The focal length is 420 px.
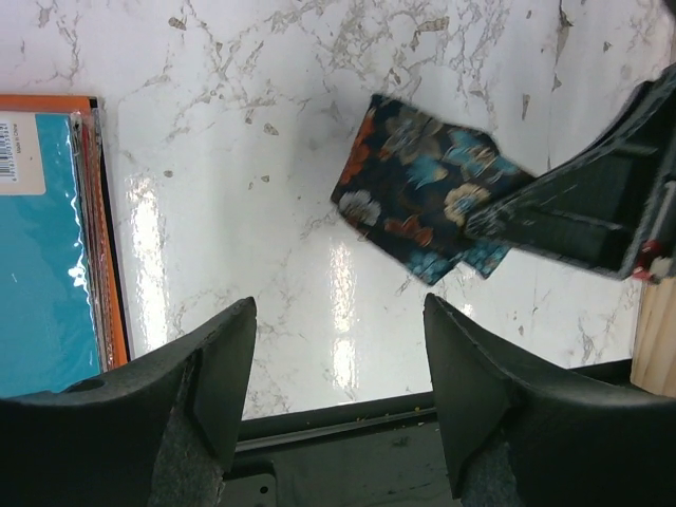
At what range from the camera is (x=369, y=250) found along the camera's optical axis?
32.5 centimetres

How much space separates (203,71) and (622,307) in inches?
17.26

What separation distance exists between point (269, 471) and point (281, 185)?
22.5 centimetres

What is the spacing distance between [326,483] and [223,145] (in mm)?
282

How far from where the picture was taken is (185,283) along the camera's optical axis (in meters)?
0.288

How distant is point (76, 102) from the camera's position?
232 mm

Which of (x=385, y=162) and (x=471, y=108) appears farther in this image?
(x=471, y=108)

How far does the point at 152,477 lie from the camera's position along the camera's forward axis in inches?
2.75

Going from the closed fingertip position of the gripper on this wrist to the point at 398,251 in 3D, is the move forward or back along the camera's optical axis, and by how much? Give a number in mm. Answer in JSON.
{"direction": "forward", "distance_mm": 74}

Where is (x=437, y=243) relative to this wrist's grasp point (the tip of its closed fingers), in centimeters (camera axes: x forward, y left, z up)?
(7.5, -5.2, 2.5)

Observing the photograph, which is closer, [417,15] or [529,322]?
[417,15]

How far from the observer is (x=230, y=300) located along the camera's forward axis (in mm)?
299

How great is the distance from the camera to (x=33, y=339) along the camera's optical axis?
9.10 inches

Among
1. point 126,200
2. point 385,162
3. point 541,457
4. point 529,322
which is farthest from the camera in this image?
point 529,322

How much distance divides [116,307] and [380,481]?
261mm

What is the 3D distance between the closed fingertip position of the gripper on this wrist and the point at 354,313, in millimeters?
183

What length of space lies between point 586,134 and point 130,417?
16.32 inches

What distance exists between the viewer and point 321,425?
340 millimetres

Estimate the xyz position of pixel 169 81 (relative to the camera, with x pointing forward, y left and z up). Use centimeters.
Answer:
(26.3, 11.2, 11.1)

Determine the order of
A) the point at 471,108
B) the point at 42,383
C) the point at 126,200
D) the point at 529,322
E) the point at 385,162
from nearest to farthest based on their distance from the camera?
the point at 385,162 → the point at 42,383 → the point at 126,200 → the point at 471,108 → the point at 529,322

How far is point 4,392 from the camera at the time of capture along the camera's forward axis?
0.234 metres

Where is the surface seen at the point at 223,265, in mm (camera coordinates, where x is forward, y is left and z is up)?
(293, 85, -7)

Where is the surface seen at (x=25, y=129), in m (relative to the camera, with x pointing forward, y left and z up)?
(0.208, 0.162, 0.064)

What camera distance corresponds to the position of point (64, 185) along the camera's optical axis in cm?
21.8

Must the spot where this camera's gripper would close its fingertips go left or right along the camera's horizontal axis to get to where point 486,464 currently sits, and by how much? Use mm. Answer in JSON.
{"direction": "right", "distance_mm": 32}

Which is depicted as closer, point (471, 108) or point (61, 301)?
point (61, 301)

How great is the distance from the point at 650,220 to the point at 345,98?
7.97 inches
